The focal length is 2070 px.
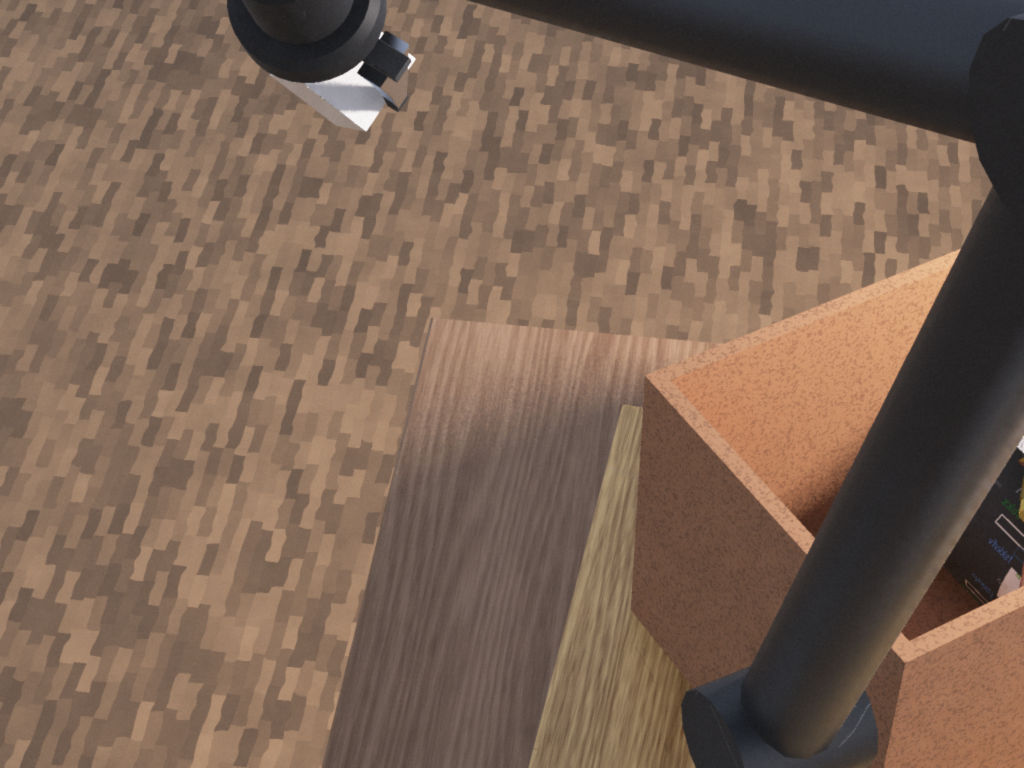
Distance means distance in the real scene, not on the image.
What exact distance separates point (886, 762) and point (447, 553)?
12.15 inches

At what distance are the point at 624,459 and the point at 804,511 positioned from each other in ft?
0.389

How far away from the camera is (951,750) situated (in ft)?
3.044

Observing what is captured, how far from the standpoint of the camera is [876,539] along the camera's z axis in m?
0.651

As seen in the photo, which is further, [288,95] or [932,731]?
[288,95]

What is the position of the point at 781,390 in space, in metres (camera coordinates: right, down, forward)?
(0.134, 0.003, 1.030)

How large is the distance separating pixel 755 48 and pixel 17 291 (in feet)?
6.006

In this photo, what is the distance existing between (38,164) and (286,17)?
160.3 centimetres

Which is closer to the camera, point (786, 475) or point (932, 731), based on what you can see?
point (932, 731)

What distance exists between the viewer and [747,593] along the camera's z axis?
0.964 meters

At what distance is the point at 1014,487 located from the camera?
104.4 cm

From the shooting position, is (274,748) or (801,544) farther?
(274,748)

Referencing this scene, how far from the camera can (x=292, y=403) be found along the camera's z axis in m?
2.172

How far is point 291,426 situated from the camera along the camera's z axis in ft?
7.044

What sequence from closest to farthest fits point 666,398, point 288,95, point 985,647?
point 985,647 < point 666,398 < point 288,95

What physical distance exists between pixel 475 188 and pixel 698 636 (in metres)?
1.457

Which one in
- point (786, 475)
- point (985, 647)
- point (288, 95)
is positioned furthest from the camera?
point (288, 95)

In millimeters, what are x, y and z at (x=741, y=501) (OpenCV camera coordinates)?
(104, 53, 937)

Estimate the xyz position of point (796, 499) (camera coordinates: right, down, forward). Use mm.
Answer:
(151, 61, 1098)

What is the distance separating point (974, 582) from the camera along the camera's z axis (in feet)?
3.461

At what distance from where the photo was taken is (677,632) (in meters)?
1.053

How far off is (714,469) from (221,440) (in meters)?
1.246

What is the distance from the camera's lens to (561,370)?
4.047 ft
